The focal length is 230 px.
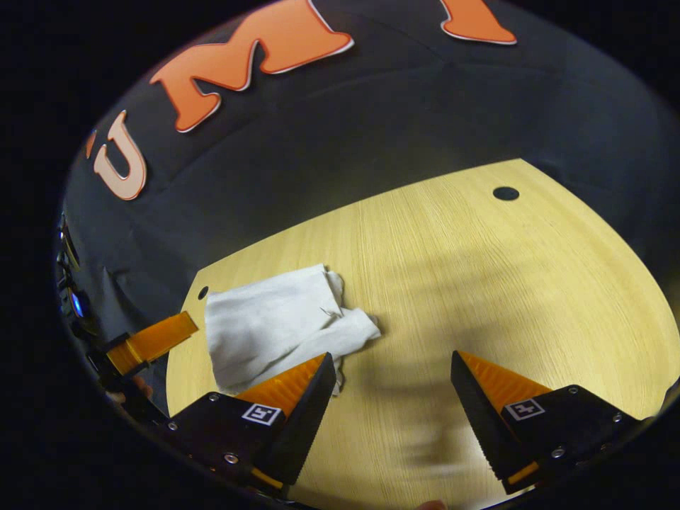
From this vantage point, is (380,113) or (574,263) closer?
(574,263)

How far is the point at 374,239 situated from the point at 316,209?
22.5cm

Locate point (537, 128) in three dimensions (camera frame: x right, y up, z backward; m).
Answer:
(0.423, 0.344, -0.287)

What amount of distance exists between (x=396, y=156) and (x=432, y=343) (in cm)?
41.3

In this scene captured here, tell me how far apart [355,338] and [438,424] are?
15.3 centimetres

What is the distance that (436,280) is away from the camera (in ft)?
0.969

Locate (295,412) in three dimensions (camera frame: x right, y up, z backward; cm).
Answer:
(-2.6, -8.1, -8.0)

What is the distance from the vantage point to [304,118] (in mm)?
346

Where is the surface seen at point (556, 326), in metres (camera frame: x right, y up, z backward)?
(0.241, -0.095, -0.157)

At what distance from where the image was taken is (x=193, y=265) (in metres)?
0.751

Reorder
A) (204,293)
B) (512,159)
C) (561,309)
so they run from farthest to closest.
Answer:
(204,293) → (512,159) → (561,309)

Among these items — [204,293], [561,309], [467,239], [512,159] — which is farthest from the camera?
[204,293]

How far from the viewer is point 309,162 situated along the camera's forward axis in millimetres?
446

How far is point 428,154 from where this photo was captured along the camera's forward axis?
1.381 feet

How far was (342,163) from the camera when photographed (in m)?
0.454

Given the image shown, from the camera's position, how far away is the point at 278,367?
0.906 feet

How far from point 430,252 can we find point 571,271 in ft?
0.735

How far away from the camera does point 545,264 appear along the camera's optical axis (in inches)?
8.39

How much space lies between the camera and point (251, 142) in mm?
380

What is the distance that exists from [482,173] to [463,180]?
53mm

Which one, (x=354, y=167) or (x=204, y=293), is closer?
(x=354, y=167)

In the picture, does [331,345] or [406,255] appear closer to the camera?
[331,345]

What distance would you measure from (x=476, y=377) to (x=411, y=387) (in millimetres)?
155
